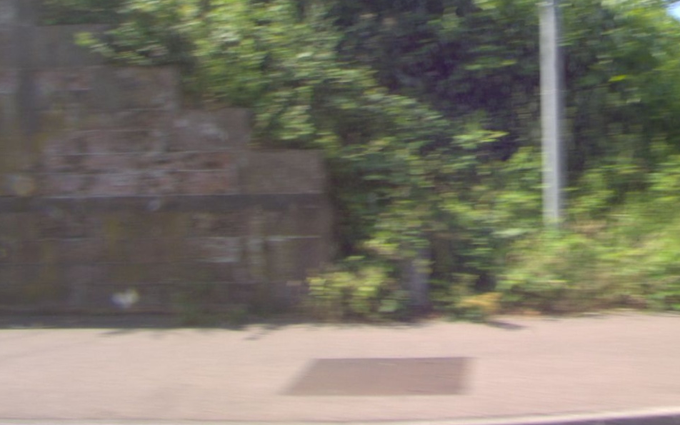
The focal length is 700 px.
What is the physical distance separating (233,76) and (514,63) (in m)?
3.98

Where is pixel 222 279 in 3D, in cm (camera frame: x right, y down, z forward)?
(-117, 66, 762)

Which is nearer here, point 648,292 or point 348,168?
point 648,292

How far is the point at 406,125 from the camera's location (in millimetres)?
8869

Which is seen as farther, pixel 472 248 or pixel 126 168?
pixel 126 168

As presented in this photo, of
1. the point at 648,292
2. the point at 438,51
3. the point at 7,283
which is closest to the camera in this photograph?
the point at 648,292

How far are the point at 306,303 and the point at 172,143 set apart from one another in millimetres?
2143

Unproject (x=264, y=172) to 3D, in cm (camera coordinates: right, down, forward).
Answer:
(-75, -40, 755)

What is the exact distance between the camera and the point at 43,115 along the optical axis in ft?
26.6

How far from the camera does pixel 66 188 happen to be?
8.09m

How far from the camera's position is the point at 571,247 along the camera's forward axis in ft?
23.7

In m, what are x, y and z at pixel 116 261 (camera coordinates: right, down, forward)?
(-2.25, 0.48, 7.88)

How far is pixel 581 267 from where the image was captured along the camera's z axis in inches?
279

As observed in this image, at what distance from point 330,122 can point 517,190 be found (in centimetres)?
233

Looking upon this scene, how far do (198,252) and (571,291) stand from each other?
3.86 meters

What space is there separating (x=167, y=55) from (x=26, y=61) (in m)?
1.48

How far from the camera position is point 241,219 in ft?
24.8

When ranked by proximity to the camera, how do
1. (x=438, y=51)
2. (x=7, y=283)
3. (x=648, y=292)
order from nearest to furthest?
(x=648, y=292)
(x=7, y=283)
(x=438, y=51)

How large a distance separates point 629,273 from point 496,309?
1.45m

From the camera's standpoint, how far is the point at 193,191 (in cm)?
775

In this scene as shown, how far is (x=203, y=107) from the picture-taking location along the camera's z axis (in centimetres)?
771

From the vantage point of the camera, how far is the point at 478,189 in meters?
8.06

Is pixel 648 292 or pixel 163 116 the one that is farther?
pixel 163 116
